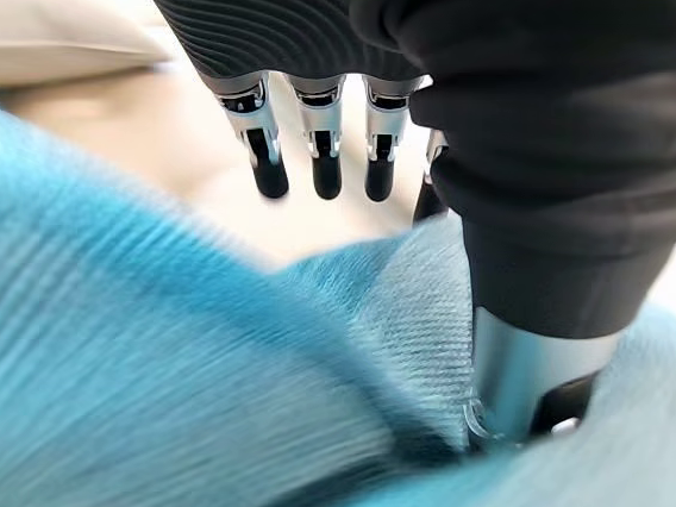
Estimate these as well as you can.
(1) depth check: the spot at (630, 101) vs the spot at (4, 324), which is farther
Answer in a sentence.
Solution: Comparing how far the spot at (630, 101) and the spot at (4, 324) are from the camera, the farther is the spot at (4, 324).
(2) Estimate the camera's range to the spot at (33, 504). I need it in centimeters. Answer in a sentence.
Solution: In this image, the depth of the spot at (33, 504) is roughly 10.0 cm.
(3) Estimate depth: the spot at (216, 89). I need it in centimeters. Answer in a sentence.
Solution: The distance between the lens and the spot at (216, 89) is 12.6 cm.
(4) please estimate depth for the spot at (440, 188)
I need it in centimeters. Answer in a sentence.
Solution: The spot at (440, 188) is at a depth of 6.8 cm.
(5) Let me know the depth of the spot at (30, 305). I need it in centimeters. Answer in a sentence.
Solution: The range from the camera to the spot at (30, 305) is 10.9 cm.
